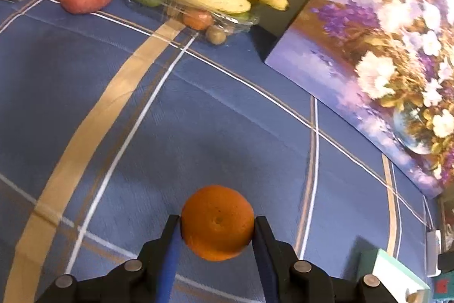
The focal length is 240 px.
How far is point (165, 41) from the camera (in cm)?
25.3
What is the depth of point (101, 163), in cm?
17.5
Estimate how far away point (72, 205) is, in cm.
15.4
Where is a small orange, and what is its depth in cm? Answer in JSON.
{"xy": [215, 217], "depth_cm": 10.5}
